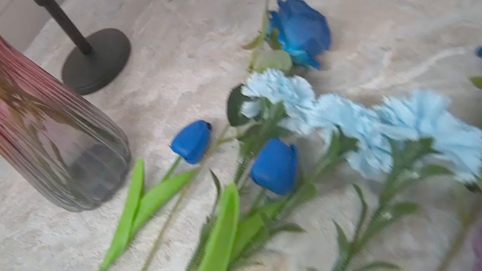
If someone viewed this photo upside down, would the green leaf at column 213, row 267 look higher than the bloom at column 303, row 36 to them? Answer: Yes.
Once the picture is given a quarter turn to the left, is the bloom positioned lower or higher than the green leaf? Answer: Higher.
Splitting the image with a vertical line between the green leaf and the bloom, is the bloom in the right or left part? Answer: Right.
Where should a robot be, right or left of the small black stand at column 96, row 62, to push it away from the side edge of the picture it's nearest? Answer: Left.
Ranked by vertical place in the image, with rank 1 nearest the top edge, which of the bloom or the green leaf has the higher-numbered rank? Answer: The green leaf.
